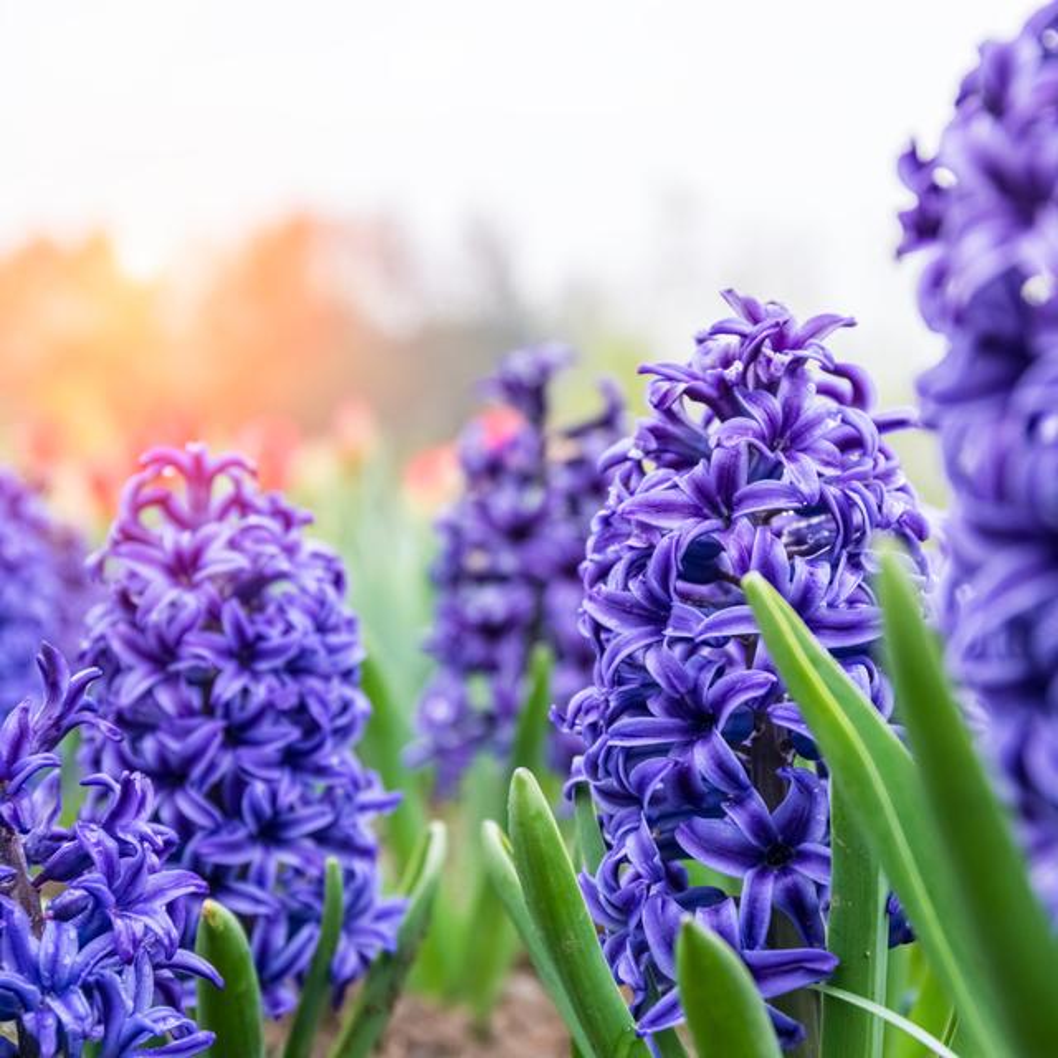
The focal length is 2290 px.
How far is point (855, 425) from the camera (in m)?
0.441
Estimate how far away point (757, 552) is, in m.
0.417
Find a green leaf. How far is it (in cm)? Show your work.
Pixel: (881, 802)
Opposite edges: (756, 574), (1004, 1050)
Size in the image = sqrt((1004 - 756)^2 + (1050 - 574)^2) = 537 px
Physical size: about 9.0 cm
Depth = focal length * physical size / size in the image = 2290 * 9.0 / 537 = 38.4 cm
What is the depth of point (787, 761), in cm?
43.2
